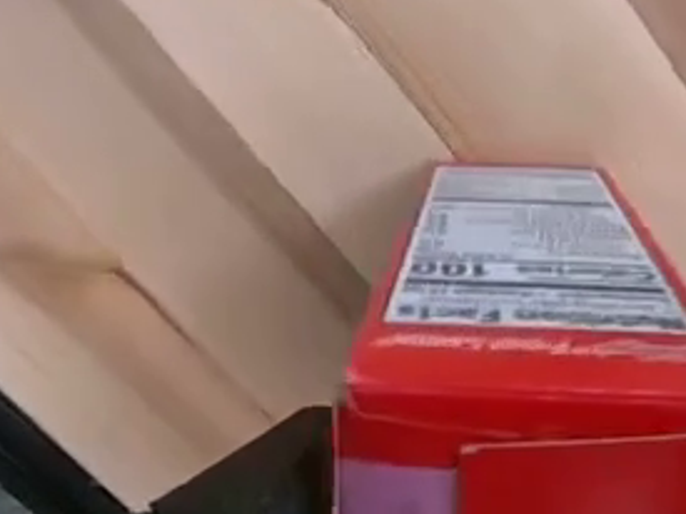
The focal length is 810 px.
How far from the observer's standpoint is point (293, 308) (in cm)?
21.1

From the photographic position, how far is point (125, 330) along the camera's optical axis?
218mm

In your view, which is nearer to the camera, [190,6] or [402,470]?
[402,470]

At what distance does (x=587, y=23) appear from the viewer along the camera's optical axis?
18.1 centimetres

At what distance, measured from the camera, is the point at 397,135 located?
194 mm

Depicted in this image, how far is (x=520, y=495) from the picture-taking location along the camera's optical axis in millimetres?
79

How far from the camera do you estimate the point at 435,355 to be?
86 mm

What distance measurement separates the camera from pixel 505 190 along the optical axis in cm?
16.1

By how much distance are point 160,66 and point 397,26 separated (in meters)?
0.056

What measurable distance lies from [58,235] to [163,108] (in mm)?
43

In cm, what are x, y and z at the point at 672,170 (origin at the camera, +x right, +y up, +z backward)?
(7.9, 2.1, -18.7)

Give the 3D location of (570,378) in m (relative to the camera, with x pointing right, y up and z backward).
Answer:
(0.023, -0.012, -0.080)

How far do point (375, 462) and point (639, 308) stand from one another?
4.1 centimetres

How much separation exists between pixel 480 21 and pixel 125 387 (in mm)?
131

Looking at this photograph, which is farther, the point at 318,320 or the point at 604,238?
the point at 318,320

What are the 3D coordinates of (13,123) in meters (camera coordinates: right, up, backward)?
(-0.077, 0.031, -0.205)

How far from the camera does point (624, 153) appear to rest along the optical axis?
0.188 metres

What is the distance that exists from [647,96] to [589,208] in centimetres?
5.3

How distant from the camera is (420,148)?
0.194m

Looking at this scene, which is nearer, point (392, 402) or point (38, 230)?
point (392, 402)

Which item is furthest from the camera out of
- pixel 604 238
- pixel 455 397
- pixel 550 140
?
pixel 550 140

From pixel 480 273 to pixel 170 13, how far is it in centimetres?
11.4

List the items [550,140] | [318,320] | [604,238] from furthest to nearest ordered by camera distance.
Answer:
[318,320] > [550,140] > [604,238]
